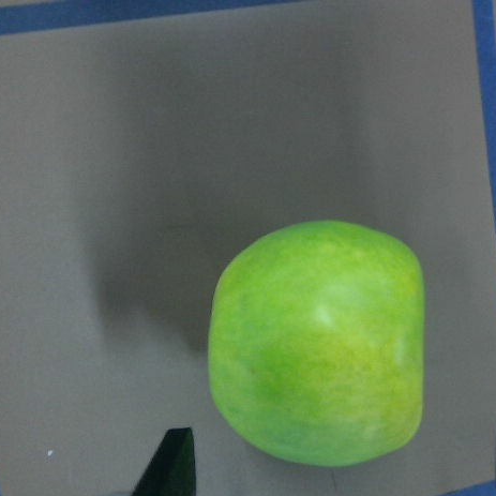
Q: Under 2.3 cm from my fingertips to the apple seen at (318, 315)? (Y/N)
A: N
